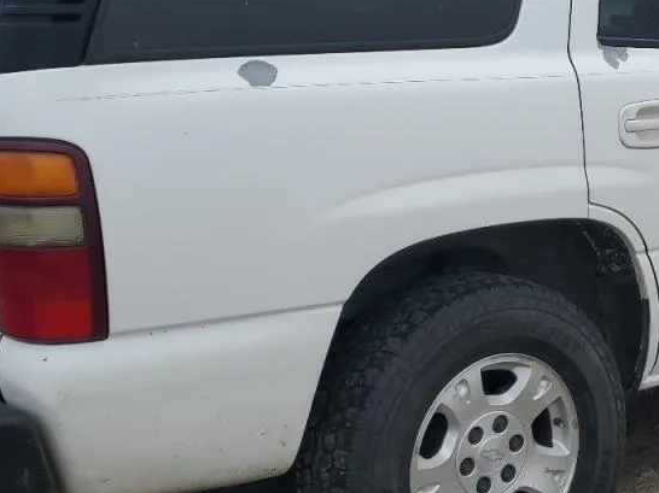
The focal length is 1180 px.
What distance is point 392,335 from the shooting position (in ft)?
8.56

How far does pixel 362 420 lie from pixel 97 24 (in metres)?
0.98

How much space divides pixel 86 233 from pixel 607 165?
124 centimetres

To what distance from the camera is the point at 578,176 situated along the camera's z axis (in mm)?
2757

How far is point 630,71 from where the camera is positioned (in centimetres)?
283

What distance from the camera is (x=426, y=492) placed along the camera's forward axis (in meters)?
2.70

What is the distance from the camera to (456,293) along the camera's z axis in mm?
2686

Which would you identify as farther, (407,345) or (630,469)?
(630,469)

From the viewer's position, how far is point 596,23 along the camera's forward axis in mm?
2835

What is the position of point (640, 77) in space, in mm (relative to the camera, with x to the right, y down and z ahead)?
(766, -418, 2838)

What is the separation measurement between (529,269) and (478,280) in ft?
1.10

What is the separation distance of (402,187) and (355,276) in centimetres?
22

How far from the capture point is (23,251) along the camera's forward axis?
7.58 ft

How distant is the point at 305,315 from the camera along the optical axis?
2.48 m

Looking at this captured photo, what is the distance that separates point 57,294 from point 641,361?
60.5 inches

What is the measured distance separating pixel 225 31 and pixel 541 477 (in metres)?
1.31

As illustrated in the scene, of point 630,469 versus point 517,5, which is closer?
point 517,5

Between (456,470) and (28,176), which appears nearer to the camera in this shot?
(28,176)

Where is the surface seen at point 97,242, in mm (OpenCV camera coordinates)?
(-426, -9, 2286)

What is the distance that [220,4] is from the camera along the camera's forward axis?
2428 millimetres

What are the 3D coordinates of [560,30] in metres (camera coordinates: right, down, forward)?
(0.55, -0.52, 2.77)

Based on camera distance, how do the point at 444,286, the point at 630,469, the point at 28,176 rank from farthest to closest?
the point at 630,469 > the point at 444,286 > the point at 28,176

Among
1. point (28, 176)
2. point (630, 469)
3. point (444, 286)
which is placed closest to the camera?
point (28, 176)
